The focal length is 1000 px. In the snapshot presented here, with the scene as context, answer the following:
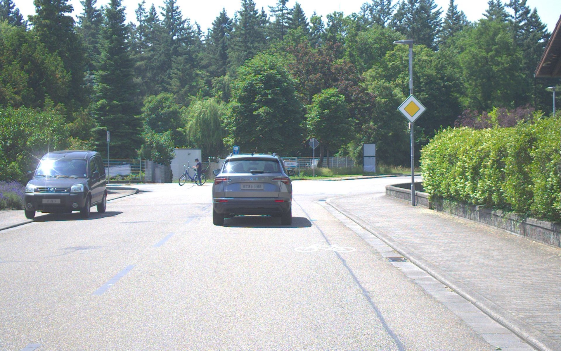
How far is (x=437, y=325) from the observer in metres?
9.18

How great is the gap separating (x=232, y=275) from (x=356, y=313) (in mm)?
3373

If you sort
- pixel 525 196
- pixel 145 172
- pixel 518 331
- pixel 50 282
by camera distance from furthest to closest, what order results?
pixel 145 172
pixel 525 196
pixel 50 282
pixel 518 331

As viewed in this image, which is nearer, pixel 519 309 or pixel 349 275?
pixel 519 309

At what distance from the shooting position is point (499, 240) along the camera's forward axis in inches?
676

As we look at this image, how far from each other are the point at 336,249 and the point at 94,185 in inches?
436

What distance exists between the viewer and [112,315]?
9.73 m

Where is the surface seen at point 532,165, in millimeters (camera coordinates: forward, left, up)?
(16937, -4297, 103)

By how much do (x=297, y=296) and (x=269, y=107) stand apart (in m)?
64.7

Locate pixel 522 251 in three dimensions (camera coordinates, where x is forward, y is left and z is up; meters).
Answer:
(15.39, -3.74, -1.21)

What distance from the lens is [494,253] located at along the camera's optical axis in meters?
15.3

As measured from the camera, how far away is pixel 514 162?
17527mm

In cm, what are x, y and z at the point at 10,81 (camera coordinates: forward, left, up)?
(4488, 1200, 401)

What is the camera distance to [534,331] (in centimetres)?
857

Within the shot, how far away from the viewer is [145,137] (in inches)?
2829

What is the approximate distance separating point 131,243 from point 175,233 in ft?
7.07

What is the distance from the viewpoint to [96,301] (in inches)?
416

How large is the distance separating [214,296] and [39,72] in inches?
1465

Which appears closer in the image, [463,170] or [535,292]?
[535,292]

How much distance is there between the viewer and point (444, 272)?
13065 millimetres

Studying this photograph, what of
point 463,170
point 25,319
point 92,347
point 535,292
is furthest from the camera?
point 463,170

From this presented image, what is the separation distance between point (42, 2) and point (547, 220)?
3941 cm
